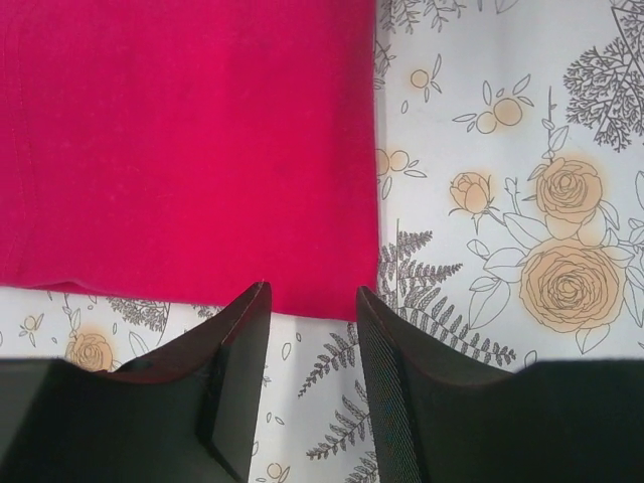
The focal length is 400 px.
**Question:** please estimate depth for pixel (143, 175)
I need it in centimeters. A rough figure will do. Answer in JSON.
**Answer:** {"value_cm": 20}

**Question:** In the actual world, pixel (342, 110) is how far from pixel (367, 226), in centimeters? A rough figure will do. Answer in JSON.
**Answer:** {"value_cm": 5}

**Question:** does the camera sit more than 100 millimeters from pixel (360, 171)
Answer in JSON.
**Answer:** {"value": true}

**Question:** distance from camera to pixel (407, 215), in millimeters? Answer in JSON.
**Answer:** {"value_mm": 181}

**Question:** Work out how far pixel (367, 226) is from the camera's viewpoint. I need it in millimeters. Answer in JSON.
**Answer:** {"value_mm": 182}

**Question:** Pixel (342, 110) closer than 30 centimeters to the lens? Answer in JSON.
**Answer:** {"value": true}

